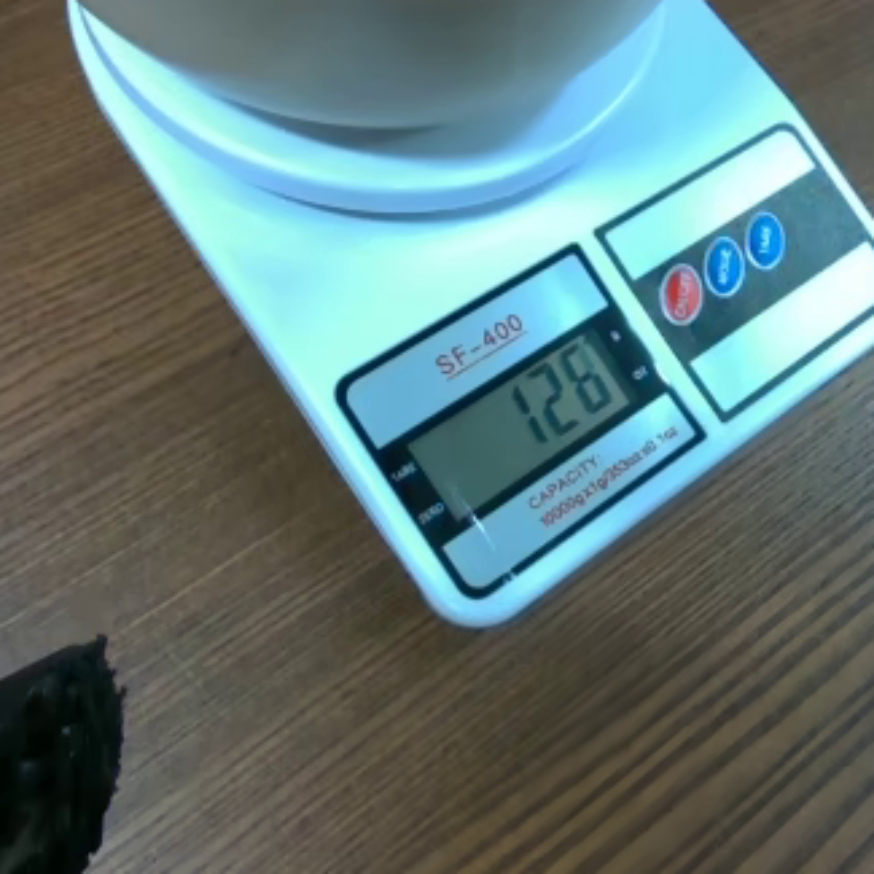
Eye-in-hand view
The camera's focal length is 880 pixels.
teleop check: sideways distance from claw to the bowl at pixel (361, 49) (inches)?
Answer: Approximately 1.1in left.
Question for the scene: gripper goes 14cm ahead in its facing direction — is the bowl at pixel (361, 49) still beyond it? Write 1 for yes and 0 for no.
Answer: 0
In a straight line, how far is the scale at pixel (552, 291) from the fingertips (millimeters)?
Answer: My estimate: 124mm.
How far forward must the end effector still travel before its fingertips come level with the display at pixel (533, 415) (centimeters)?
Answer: It's 10.4cm.
